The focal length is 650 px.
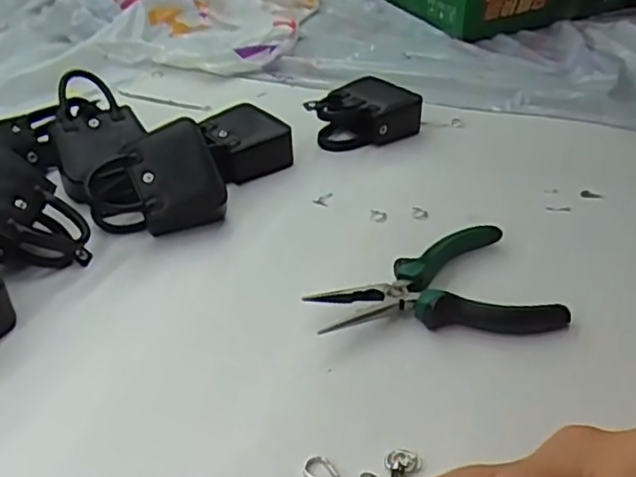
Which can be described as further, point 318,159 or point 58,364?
point 318,159

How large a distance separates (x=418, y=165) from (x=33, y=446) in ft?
1.190

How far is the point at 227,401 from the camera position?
0.363m

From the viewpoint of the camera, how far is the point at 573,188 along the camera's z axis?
1.747 feet

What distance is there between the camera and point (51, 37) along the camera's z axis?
794 millimetres

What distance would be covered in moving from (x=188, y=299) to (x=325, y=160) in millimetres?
196

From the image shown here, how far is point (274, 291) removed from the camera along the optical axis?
1.481 feet

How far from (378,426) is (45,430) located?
179 millimetres

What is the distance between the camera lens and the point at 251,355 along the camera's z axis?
1.282 ft

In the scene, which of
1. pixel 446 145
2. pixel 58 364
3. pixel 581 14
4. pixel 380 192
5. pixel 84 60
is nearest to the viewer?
pixel 58 364

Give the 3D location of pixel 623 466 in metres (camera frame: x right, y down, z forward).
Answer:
(0.077, 0.057, 0.164)

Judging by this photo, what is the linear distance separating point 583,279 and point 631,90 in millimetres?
314

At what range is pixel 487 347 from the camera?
0.397 m

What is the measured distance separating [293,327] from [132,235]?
163 millimetres

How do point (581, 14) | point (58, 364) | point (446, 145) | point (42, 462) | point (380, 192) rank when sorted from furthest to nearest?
point (581, 14) → point (446, 145) → point (380, 192) → point (58, 364) → point (42, 462)

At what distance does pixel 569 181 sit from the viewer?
1.784 ft

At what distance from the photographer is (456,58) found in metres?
0.764

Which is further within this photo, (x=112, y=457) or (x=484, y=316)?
(x=484, y=316)

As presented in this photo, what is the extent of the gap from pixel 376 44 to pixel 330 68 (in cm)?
10.5

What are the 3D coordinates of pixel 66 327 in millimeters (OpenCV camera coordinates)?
(-161, 57, 416)

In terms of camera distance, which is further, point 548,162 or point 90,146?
point 548,162

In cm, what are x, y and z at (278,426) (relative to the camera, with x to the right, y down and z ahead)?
(-2.1, 10.0, 34.5)

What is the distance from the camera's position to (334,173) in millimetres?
548
